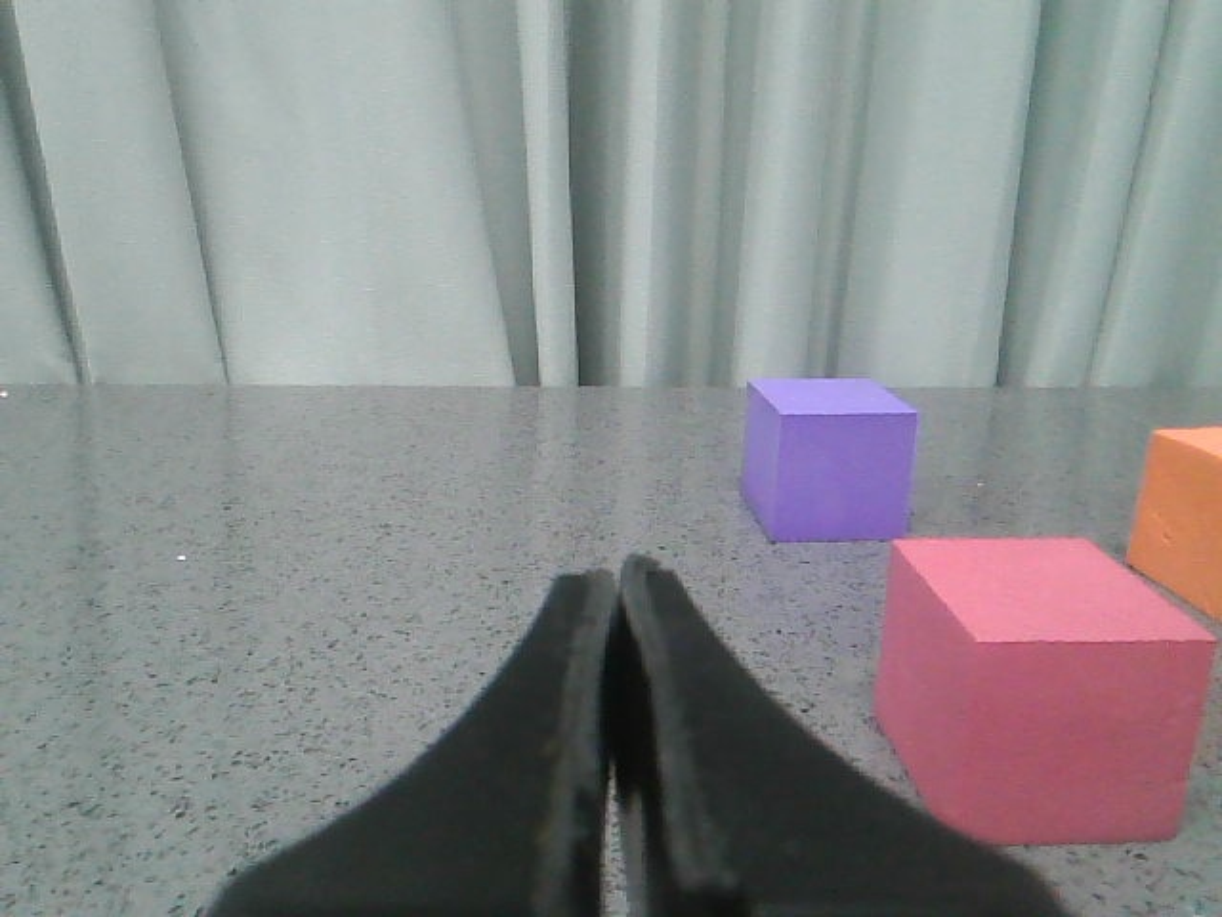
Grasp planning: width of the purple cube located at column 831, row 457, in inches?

About 3.1 inches across.

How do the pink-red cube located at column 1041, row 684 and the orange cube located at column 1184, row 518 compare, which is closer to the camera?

The pink-red cube.

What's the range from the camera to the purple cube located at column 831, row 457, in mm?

Estimated at 407 millimetres.

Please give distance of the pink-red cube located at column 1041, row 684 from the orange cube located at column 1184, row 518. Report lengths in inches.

I get 7.5 inches.

